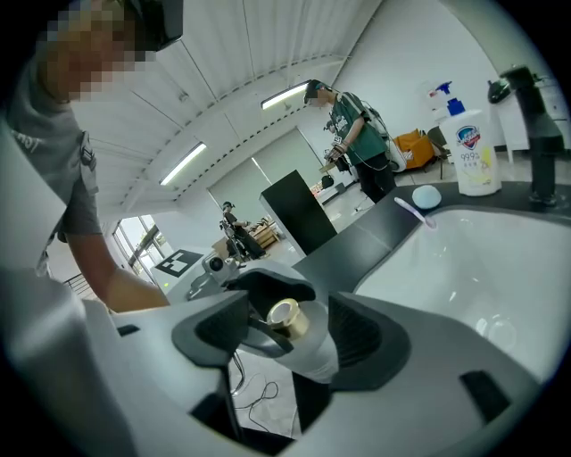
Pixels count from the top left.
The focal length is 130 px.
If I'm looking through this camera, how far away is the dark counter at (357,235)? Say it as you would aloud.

thirty-one centimetres

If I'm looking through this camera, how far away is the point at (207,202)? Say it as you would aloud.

three hundred eighty-two centimetres

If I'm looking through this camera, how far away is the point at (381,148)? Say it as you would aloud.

ninety-one centimetres

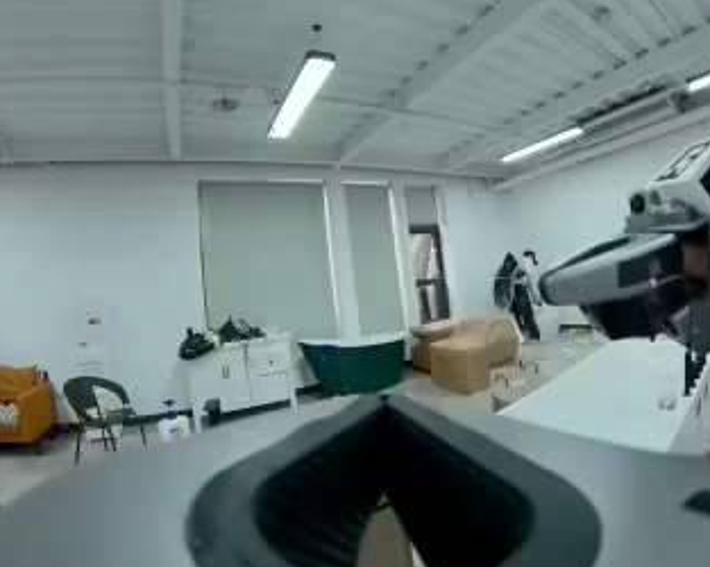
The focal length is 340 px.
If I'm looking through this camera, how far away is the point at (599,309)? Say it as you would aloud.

twenty-three centimetres

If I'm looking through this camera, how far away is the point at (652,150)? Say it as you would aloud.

three hundred fifteen centimetres

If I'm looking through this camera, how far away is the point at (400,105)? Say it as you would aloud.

two hundred seventy-two centimetres

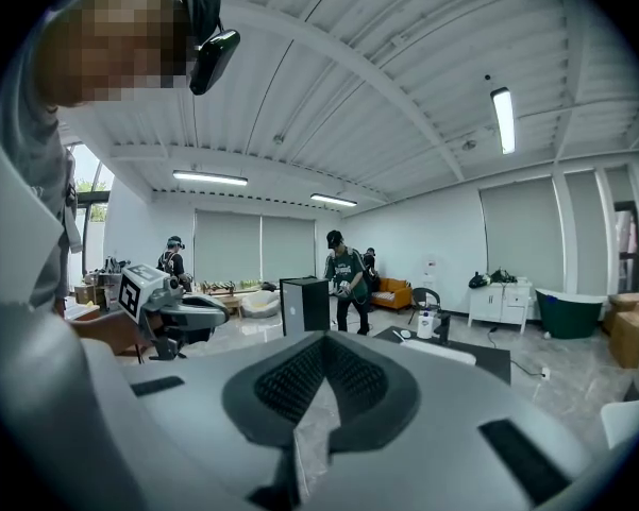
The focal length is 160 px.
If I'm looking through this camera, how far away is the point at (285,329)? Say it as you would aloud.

one hundred seventy-four centimetres

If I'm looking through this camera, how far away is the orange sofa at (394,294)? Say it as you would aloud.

three hundred fourteen centimetres

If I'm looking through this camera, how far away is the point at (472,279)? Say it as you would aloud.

two hundred three centimetres

